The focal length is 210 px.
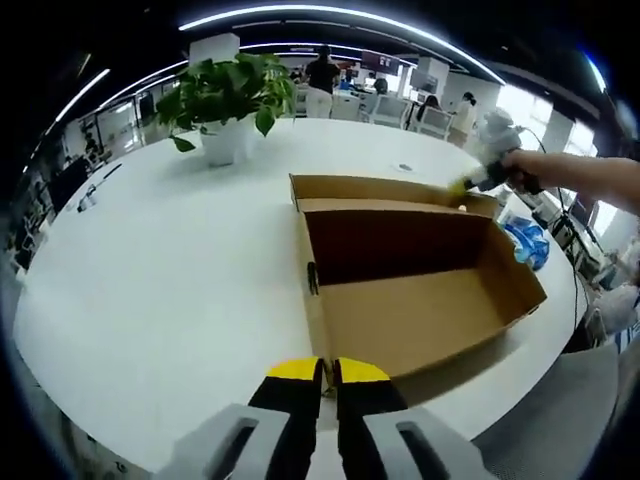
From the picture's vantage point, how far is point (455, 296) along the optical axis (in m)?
0.256

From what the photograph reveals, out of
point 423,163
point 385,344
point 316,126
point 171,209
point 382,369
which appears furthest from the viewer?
point 316,126

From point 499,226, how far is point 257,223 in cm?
37.7

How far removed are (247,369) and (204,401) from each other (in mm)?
61

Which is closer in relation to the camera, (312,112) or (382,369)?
(382,369)

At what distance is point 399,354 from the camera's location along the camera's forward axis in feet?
0.648

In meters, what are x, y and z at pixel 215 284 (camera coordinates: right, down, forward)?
(-0.143, 0.030, 0.234)

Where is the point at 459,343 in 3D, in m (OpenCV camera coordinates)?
(0.158, 0.102, 0.208)

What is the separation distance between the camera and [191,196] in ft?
1.159

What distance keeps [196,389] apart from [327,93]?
2932 millimetres

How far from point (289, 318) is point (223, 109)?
0.413m

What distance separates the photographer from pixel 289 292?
24.1cm

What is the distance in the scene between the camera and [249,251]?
0.903 feet

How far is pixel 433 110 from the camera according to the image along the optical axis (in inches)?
84.04

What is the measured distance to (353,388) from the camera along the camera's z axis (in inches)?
2.93

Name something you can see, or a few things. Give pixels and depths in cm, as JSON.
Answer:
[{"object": "white table", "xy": [150, 270], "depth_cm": 23.0}, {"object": "cardboard shoe box", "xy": [410, 270], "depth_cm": 27.7}]

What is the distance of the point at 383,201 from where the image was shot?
357mm
